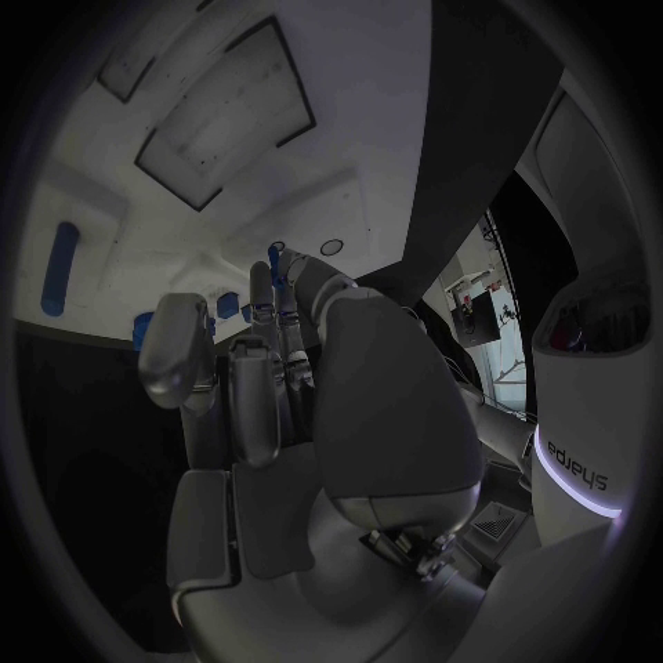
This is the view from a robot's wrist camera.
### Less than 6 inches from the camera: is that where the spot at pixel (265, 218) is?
Yes.

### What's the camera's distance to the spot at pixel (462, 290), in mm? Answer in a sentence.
The distance from the camera to the spot at pixel (462, 290) is 1398 millimeters.

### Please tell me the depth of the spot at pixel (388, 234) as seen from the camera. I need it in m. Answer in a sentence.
The depth of the spot at pixel (388, 234) is 0.185 meters.

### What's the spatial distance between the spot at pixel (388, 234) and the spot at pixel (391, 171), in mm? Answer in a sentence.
The vector from the spot at pixel (388, 234) to the spot at pixel (391, 171) has a length of 77 millimeters.

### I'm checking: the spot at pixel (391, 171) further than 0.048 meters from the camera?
Yes.

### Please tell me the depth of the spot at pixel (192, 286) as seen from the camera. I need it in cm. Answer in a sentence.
The z-distance from the camera to the spot at pixel (192, 286) is 15.5 centimeters.

